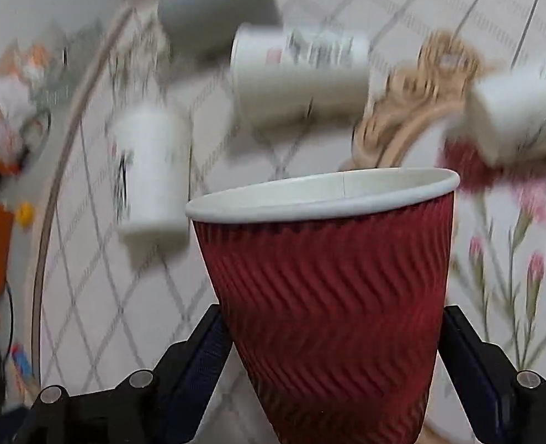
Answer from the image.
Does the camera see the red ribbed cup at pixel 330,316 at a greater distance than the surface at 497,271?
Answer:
no
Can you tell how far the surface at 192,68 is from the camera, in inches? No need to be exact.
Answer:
13 inches
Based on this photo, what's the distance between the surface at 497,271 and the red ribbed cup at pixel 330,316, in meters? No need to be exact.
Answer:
0.16 meters
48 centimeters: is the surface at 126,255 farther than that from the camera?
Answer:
no
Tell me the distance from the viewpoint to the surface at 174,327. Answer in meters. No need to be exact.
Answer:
0.24 meters
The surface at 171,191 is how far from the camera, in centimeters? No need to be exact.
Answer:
23 centimeters
